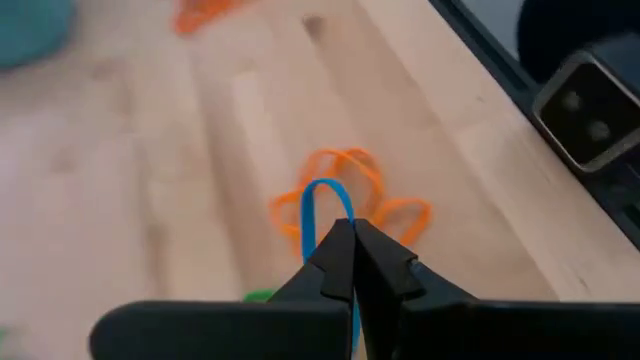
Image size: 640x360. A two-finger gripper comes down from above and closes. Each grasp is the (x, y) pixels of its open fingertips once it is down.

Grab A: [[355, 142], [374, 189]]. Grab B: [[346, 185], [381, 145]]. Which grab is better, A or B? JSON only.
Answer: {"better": "B", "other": "slips"}

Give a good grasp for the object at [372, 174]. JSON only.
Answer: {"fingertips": [[339, 184], [382, 142]]}

